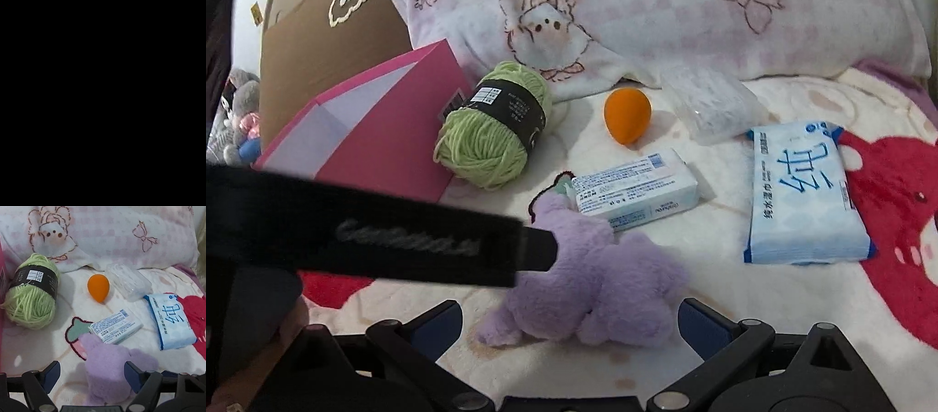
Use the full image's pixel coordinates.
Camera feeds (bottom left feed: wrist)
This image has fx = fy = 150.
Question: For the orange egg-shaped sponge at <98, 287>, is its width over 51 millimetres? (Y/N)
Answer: N

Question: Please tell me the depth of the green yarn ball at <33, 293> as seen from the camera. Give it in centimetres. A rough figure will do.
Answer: 16 centimetres

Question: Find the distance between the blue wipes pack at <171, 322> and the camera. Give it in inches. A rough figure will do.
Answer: 9 inches

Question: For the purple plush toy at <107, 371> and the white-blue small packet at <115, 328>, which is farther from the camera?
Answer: The white-blue small packet

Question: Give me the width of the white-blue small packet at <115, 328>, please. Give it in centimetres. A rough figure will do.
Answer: 4 centimetres

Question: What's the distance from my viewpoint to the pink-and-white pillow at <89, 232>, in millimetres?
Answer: 238 millimetres

